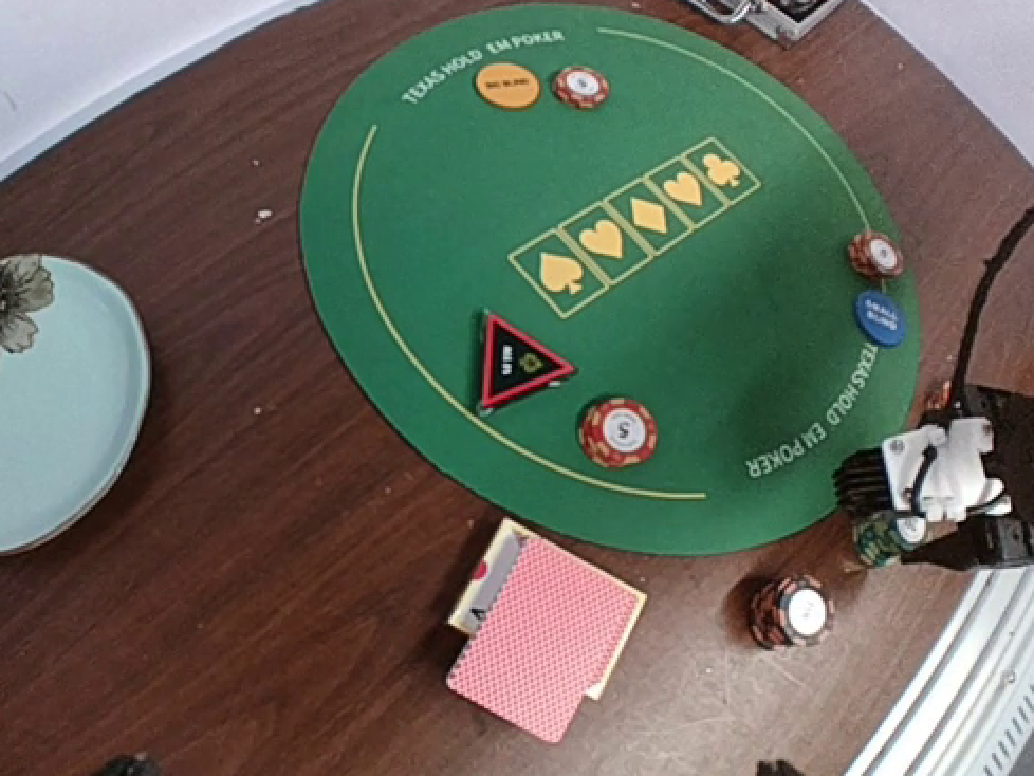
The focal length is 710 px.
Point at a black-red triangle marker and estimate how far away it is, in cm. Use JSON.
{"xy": [521, 366], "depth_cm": 42.0}
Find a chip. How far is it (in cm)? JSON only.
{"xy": [578, 87], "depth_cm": 50.4}
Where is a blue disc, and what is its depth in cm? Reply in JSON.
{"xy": [878, 313], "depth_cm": 47.1}
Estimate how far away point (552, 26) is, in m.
0.541
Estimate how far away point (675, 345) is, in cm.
44.6
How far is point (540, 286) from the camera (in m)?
0.450
